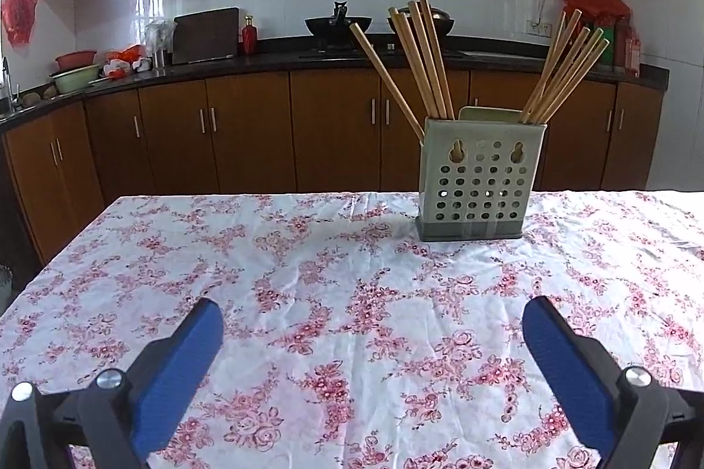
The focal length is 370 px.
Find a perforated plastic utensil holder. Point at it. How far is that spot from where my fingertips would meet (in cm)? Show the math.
Where the fingertips would meet: at (373, 296), depth: about 13.1 cm
Perforated plastic utensil holder: at (476, 196), depth: about 39.8 cm
Forward = object depth - fingertip depth = 39.8 - 13.1 = 26.7 cm
Right of the fingertips: about 11.5 cm
Down from the fingertips: about -4.1 cm
Straight-line distance = sqrt(forward^2 + right^2 + down^2) = sqrt(26.7^2 + 11.5^2 + (-4.1)^2) = 29.4 cm
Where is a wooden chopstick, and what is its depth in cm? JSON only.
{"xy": [443, 83], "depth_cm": 33.2}
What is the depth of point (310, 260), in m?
0.38
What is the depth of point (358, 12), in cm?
183.5
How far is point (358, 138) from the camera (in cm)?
156.3
